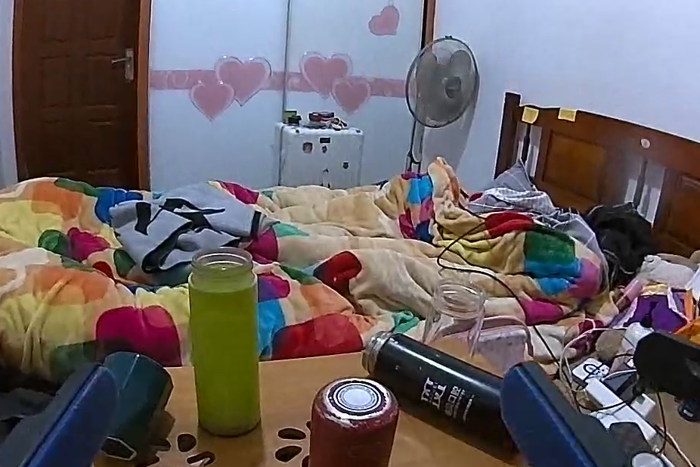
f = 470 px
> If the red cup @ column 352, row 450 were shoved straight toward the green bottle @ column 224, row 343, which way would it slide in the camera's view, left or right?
left
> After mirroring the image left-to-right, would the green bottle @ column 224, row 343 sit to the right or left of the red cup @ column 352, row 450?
right
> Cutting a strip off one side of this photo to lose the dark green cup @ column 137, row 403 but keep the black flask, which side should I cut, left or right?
left
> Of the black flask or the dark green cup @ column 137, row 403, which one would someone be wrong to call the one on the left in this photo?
the black flask
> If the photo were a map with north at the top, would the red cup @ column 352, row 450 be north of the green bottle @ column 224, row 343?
no
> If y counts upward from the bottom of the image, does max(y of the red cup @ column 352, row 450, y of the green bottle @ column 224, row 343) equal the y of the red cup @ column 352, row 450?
no
